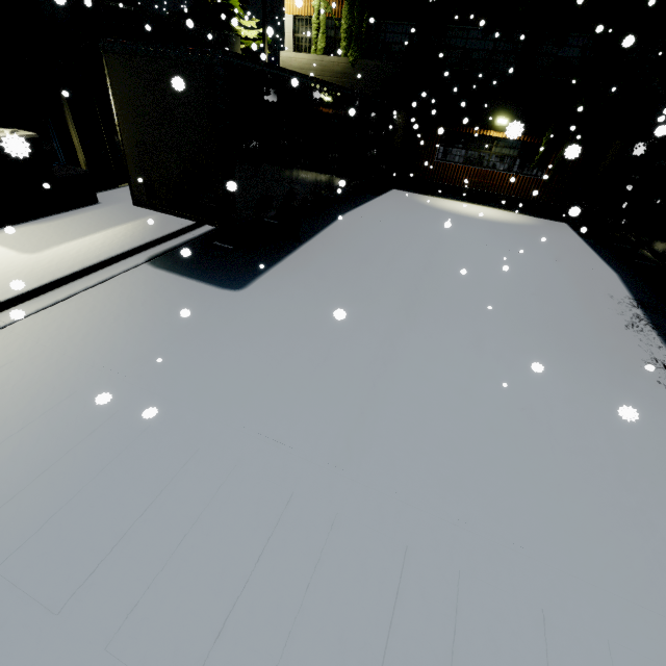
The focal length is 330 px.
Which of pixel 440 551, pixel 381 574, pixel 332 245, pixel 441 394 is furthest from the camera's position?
pixel 332 245

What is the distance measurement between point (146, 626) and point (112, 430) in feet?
7.87

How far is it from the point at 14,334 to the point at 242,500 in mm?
5249

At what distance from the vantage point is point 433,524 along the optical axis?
154 inches

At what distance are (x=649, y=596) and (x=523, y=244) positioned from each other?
1136 centimetres

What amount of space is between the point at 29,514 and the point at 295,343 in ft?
13.5

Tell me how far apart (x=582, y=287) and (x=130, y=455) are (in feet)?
37.5

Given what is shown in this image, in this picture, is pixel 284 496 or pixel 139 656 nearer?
pixel 139 656

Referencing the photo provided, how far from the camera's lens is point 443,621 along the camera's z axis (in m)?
3.20

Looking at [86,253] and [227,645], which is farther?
[86,253]

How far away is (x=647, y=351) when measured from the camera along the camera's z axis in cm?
725

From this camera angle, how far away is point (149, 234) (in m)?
8.92

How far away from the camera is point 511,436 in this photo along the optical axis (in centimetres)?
504

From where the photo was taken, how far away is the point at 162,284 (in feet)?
24.8

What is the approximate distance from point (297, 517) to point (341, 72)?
2087 centimetres

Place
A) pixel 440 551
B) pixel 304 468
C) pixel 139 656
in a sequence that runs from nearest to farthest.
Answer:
pixel 139 656 → pixel 440 551 → pixel 304 468

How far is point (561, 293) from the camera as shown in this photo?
9.07 metres

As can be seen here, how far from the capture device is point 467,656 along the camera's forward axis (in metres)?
3.03

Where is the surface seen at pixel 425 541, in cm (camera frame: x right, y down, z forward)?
(104, 235, 375)

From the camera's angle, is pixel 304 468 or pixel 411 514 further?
pixel 304 468

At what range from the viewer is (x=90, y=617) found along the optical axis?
299 centimetres

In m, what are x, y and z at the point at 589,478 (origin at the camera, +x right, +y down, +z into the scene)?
(3.55, 2.01, 4.61)

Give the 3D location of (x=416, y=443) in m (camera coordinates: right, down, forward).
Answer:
(1.20, 1.59, 4.79)
